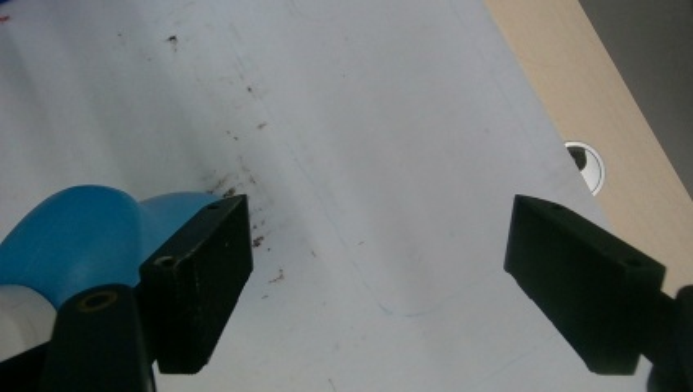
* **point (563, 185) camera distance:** 30cm
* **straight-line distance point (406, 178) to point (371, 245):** 6cm
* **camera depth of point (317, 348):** 28cm
